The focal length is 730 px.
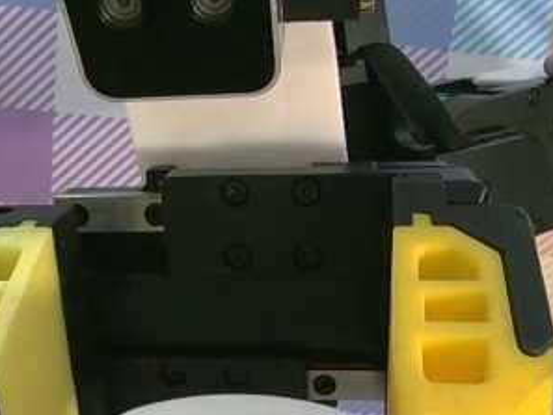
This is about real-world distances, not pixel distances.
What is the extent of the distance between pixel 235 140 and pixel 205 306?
3.9 centimetres

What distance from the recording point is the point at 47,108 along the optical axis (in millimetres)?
678

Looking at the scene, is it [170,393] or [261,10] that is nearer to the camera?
[261,10]

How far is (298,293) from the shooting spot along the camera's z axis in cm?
16.9

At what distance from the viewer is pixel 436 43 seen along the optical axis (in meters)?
0.69

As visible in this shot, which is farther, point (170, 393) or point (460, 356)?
point (170, 393)

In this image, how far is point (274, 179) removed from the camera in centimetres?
16.1

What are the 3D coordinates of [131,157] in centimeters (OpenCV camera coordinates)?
(-13.5, -4.5, 68.5)

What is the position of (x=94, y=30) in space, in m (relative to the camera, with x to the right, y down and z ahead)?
(-0.036, -0.034, 0.146)

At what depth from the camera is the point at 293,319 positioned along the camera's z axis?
172 mm

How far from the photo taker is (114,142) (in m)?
0.68

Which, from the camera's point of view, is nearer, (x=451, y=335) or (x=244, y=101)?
(x=451, y=335)

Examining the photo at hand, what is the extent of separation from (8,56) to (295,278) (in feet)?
1.91

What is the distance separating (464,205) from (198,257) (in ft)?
0.20

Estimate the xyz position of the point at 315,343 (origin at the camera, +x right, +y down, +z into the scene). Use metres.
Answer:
(0.009, 0.033, 0.174)

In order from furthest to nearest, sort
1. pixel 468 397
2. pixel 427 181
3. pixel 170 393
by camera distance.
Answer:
pixel 170 393 → pixel 427 181 → pixel 468 397

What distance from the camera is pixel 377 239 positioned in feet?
0.54

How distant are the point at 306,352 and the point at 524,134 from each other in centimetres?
13.6

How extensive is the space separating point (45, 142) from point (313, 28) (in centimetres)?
56.9

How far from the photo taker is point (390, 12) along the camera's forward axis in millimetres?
688

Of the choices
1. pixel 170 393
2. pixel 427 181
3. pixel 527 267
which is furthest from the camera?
pixel 170 393

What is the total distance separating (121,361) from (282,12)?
0.09 m

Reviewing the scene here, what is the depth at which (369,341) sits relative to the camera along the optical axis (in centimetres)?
17.2
